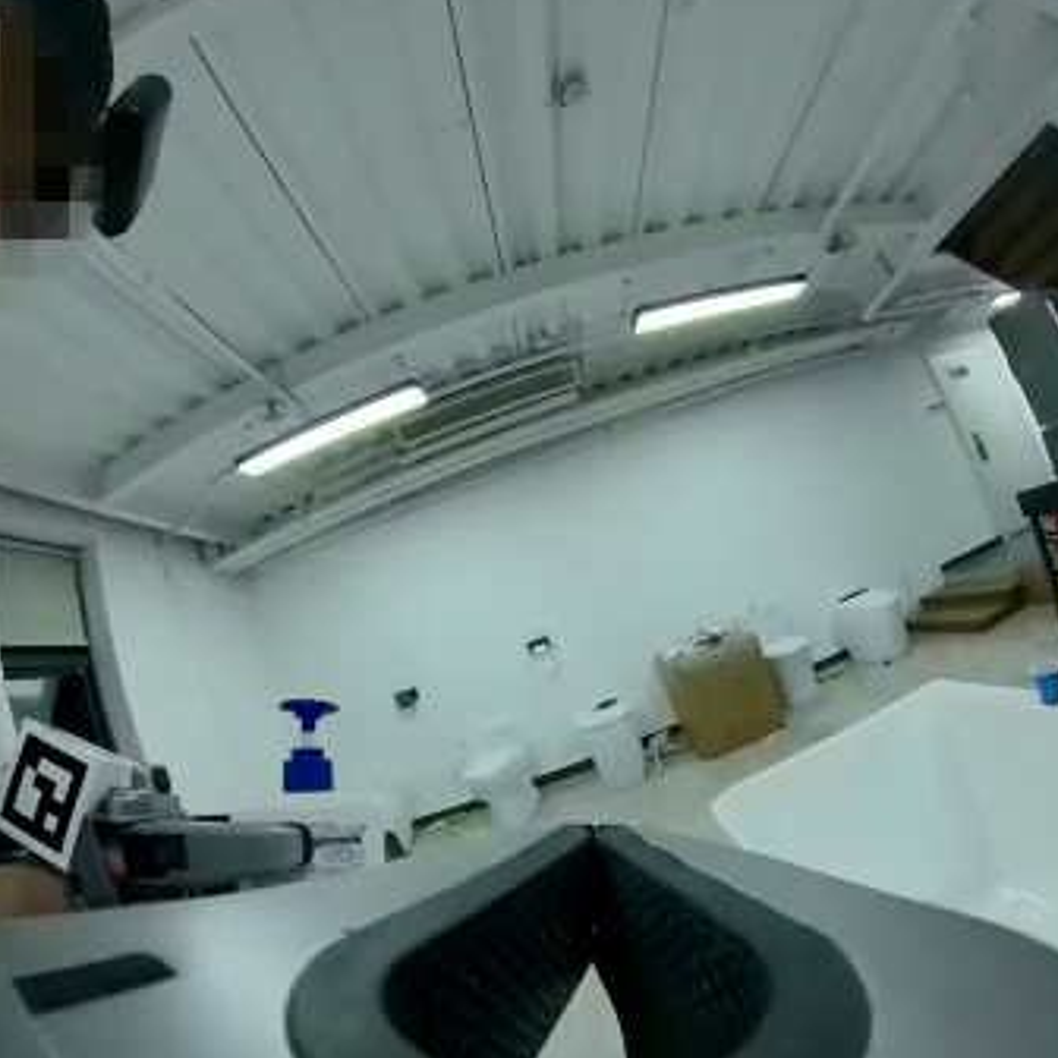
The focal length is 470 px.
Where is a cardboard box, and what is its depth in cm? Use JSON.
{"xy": [722, 688], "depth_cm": 287.8}
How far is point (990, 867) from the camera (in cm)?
87.5
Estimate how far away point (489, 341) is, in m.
2.743
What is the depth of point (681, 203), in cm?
204.8
